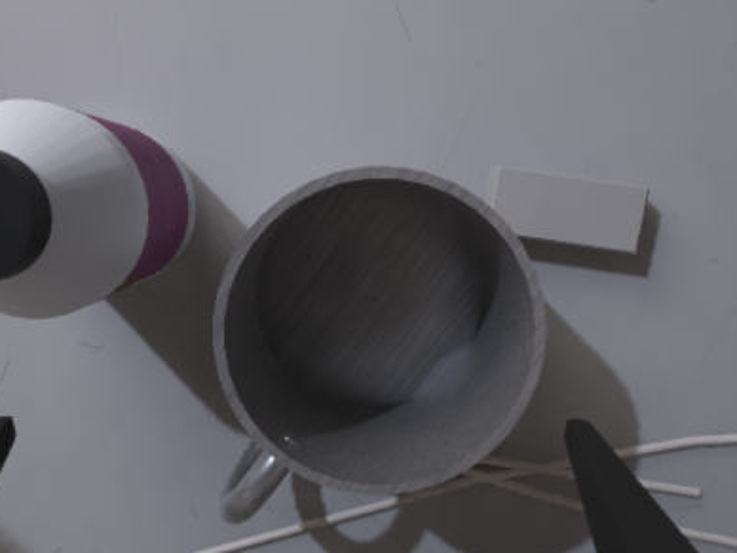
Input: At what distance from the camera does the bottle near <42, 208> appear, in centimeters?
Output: About 18.0 cm
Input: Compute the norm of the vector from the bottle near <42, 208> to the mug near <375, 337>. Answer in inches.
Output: About 5.9 in
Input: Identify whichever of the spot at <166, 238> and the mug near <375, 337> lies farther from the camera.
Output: The mug near <375, 337>
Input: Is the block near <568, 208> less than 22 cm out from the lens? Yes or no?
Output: No
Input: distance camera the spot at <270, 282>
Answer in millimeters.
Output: About 300 mm
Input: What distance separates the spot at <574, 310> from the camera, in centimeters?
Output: About 30.9 cm
